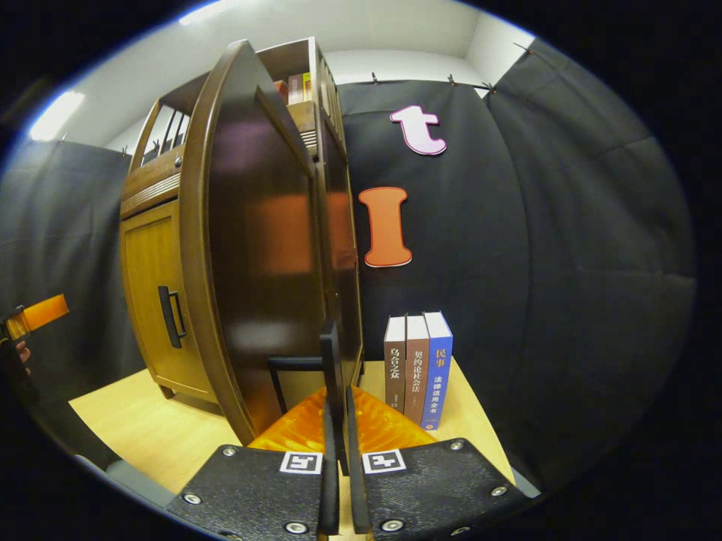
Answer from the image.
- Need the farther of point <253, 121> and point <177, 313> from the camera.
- Point <177, 313>.
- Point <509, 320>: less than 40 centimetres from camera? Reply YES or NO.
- NO.
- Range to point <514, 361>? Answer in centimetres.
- 79.3 centimetres.
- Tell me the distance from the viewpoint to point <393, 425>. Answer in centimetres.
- 8.6 centimetres.
